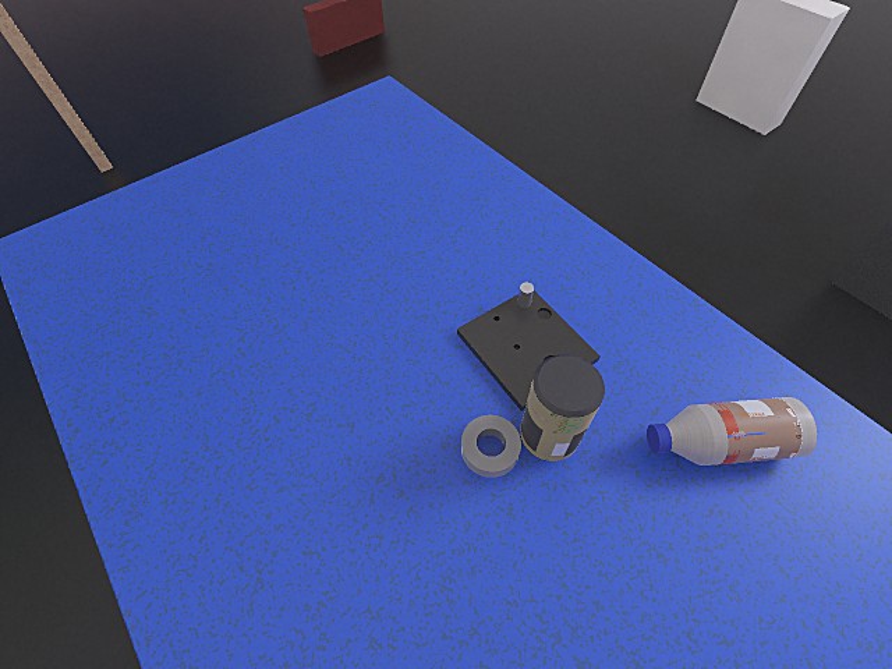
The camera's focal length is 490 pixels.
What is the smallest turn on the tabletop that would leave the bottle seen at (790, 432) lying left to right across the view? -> 5°
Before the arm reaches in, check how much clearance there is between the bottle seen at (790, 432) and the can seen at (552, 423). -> 6.8 cm
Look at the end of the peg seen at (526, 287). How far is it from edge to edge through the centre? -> 1.8 cm
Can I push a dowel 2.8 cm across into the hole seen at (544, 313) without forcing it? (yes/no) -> No
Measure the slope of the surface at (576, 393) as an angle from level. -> 0°
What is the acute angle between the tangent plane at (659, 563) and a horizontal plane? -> 0°
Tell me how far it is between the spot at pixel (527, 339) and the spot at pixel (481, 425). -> 13.4 cm
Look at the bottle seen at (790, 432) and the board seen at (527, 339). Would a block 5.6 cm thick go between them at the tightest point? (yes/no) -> Yes
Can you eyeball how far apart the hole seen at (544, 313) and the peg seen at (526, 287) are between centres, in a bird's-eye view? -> 3.0 cm
